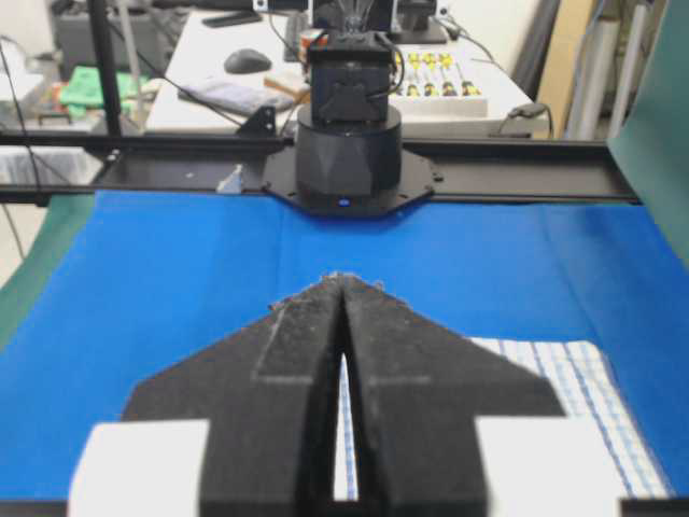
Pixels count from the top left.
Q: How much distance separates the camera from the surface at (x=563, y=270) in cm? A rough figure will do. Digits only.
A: 68
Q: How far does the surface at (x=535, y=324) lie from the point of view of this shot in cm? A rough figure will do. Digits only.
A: 60
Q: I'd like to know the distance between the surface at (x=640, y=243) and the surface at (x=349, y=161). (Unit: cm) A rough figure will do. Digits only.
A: 31
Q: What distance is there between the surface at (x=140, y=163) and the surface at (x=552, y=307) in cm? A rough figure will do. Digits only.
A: 53
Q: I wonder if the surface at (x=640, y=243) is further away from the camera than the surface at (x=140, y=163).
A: no
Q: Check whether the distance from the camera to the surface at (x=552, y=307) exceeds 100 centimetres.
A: no
